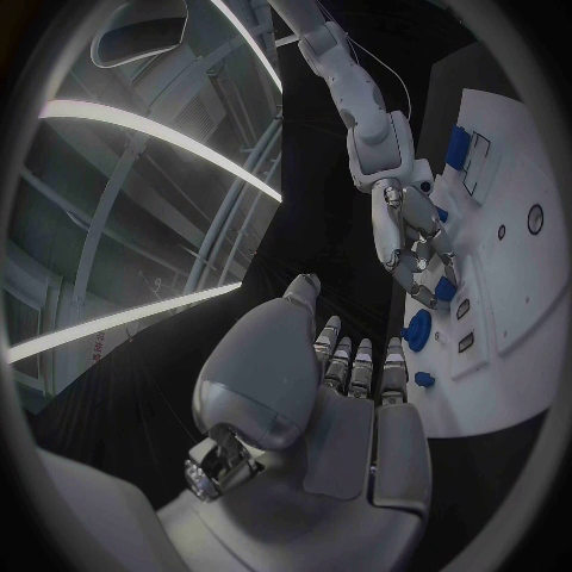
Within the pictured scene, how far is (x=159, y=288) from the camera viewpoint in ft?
6.559

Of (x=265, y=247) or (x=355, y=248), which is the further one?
(x=265, y=247)

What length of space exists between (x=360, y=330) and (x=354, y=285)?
29.1 centimetres

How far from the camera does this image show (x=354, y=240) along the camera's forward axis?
1184 millimetres

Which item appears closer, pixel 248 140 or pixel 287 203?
pixel 287 203

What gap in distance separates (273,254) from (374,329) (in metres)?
1.001

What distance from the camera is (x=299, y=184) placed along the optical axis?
4.740ft

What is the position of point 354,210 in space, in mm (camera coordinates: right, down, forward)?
(549, -495, 1186)

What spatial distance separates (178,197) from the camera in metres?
1.893

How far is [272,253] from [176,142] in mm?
1266

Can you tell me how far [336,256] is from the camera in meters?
1.235

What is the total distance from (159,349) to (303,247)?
1233 millimetres

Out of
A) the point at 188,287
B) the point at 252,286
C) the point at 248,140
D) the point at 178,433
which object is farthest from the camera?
the point at 248,140

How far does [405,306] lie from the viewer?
1.033 feet

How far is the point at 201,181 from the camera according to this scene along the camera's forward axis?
211.1 centimetres

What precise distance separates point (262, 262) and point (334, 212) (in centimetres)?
74.9

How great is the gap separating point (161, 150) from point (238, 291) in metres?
1.935

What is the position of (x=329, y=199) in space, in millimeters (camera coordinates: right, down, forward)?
(375, -616, 1318)

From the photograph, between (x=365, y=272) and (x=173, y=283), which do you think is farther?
(x=173, y=283)

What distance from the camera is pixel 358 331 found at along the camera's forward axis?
94.9 centimetres

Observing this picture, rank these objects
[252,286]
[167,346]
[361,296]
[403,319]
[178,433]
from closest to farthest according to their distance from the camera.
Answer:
[403,319] < [178,433] < [167,346] < [361,296] < [252,286]

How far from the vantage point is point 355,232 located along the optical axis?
1185mm

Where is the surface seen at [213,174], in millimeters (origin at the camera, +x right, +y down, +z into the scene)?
(-1198, -1459, 2224)
